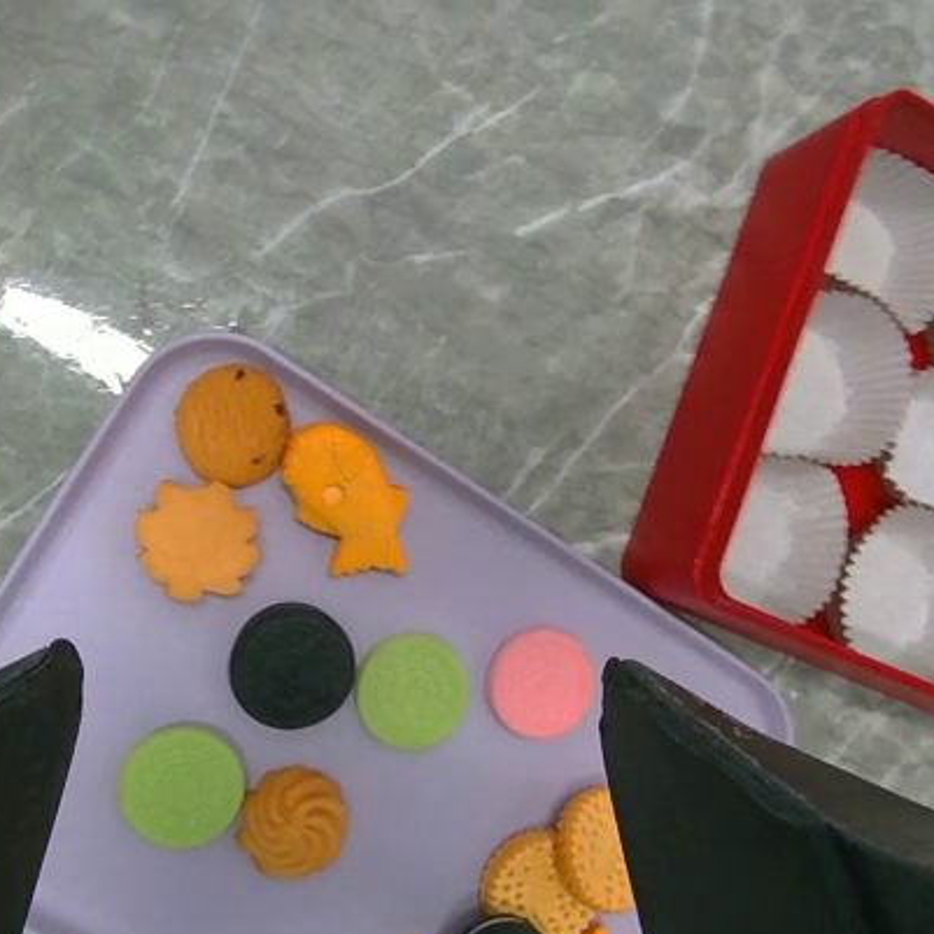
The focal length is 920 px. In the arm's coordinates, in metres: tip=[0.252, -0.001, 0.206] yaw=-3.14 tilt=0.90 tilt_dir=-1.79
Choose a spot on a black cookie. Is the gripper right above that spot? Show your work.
Black cookie: pixel (296, 664)
Spot straight below the gripper: (226, 605)
Offset right in the picture ≈ 0.025 m
Offset up in the picture ≈ -0.021 m
Picture right, in the arm's axes = (cos(yaw), sin(yaw)) = (cos(-3.14), sin(-3.14)) = (-1.000, -0.002)
Picture up, in the arm's axes = (-sin(yaw), cos(yaw)) = (0.002, -1.000)
Move = offset right * picture right + offset up * picture up = 0.025 * (-1.000, -0.002) + (-0.021) * (0.002, -1.000) = (-0.025, 0.021) m
Target = tip + move = (0.252, -0.001) + (-0.025, 0.021) = (0.227, 0.020) m
Distance to move = sqrt((-0.025)^2 + 0.021^2) = 0.033 m
Lined up (within 0.02 m)? 0.033 >= 0.02, so no
